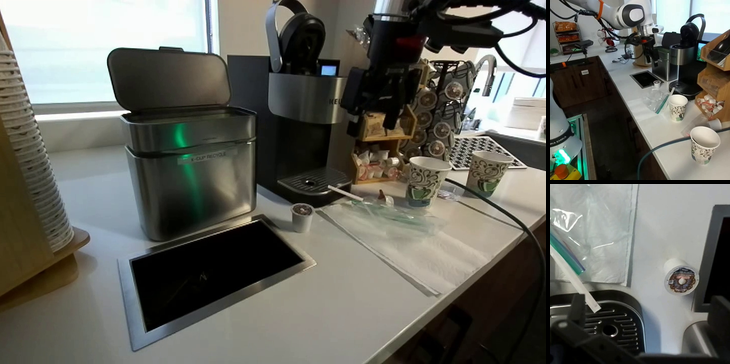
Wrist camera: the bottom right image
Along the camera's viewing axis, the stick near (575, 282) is 34 centimeters out.
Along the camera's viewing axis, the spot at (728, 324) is 15 centimeters out.
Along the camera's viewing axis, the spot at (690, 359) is 10 centimeters out.
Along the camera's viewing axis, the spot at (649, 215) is 34 centimeters out.
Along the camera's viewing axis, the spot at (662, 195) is 33 centimeters out.
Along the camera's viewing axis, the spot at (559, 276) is 37 centimeters out.
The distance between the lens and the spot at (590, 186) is 32 centimeters.
